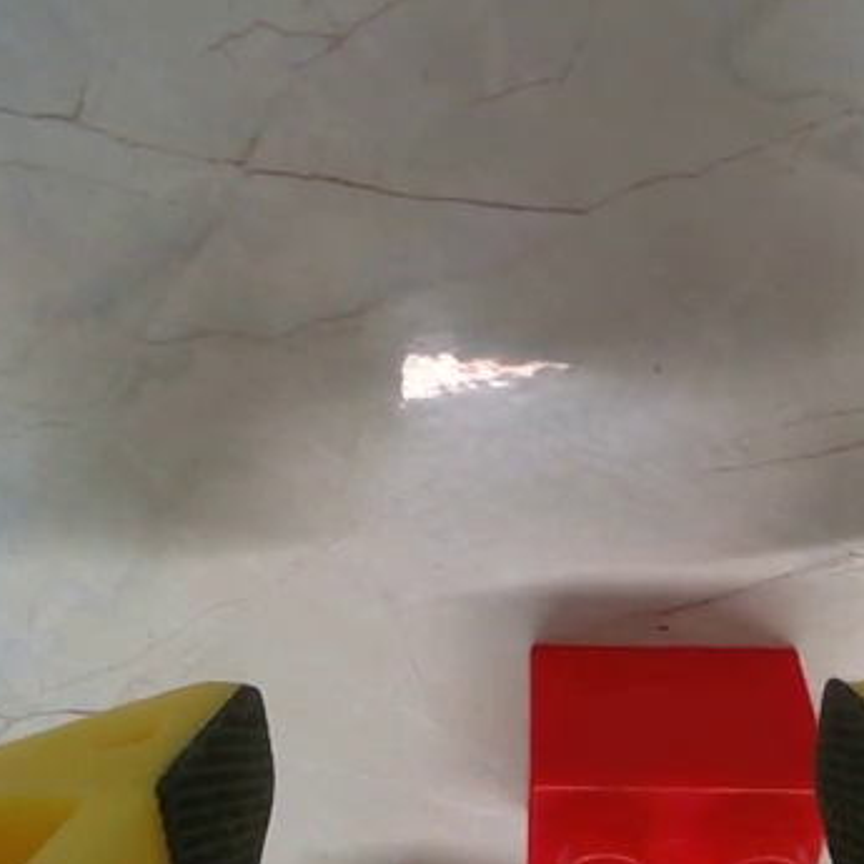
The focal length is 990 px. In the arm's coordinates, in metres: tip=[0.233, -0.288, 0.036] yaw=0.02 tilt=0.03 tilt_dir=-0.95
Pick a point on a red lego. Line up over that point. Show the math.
Red lego: at (674, 845)
Spot straight below the gripper: (537, 591)
Error right in the image ≈ 0.014 m
Error up in the image ≈ -0.019 m
Image right, in the arm's axes = (cos(yaw), sin(yaw)) = (cos(0.02), sin(0.02)) = (1.000, 0.020)
Image up, in the arm's axes = (-sin(yaw), cos(yaw)) = (-0.020, 1.000)
Move = error right · image right + error up · image up = 0.014 · (1.000, 0.020) + (-0.019) · (-0.020, 1.000) = (0.014, -0.019) m
Goal = tip + move = (0.233, -0.288) + (0.014, -0.019) = (0.247, -0.307) m
Distance to move = √(0.014² + (-0.019)²) = 0.024 m
Lined up already (within 0.02 m)? 0.024 ≥ 0.02, so no
